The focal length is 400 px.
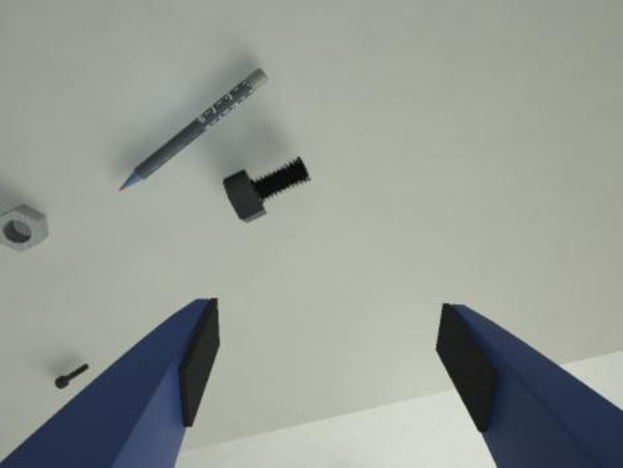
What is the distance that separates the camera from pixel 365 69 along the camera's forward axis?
10.83 inches

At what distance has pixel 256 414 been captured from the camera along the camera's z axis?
1.217ft

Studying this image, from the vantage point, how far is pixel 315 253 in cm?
32.1

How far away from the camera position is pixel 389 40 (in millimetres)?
271

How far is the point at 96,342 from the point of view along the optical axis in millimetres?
310

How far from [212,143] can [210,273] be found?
0.331 ft

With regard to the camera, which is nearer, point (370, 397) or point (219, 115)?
point (219, 115)

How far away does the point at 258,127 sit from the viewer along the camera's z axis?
275 millimetres

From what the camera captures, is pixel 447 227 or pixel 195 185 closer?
pixel 195 185

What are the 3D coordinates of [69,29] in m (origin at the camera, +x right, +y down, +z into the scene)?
(-0.143, -0.121, 0.232)

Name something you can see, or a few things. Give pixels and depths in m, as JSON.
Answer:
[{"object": "bolt", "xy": [256, 191], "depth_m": 0.266}, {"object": "pen", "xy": [196, 127], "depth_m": 0.258}, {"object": "nut", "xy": [15, 236], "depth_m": 0.262}]

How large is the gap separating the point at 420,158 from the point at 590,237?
0.20 meters

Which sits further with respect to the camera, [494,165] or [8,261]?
[494,165]

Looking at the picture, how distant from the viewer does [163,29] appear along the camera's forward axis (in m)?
0.24

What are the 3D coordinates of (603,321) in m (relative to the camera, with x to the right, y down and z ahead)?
(0.306, 0.091, 0.419)

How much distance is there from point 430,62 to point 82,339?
334 mm

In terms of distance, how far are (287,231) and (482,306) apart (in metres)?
0.21

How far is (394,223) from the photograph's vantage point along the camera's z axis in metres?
0.33
